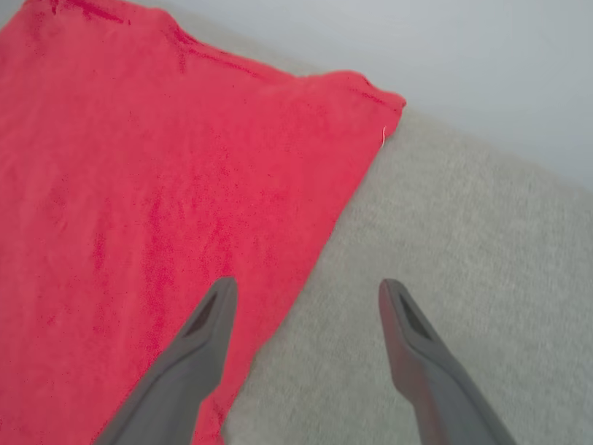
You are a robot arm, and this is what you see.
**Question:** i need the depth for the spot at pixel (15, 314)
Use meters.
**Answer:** roughly 0.206 m

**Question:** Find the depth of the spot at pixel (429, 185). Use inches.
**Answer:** roughly 10.1 in

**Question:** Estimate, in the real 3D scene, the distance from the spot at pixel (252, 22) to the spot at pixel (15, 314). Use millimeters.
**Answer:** roughly 425 mm

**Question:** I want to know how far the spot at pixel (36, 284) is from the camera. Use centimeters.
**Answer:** roughly 21.3 cm

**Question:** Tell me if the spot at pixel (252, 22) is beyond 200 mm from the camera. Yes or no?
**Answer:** yes

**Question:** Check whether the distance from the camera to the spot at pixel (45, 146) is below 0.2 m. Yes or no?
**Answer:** no

